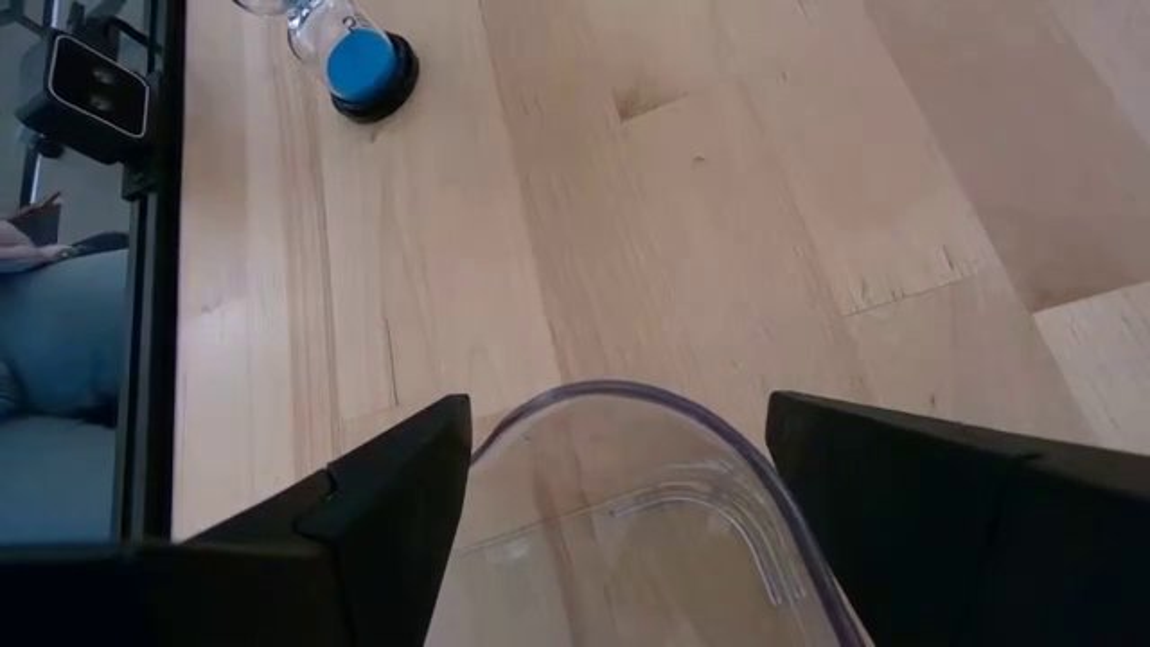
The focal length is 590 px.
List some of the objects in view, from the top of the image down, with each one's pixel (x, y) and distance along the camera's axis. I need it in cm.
clear bottle: [367, 70]; 26.4 cm
black camera: [76, 96]; 28.1 cm

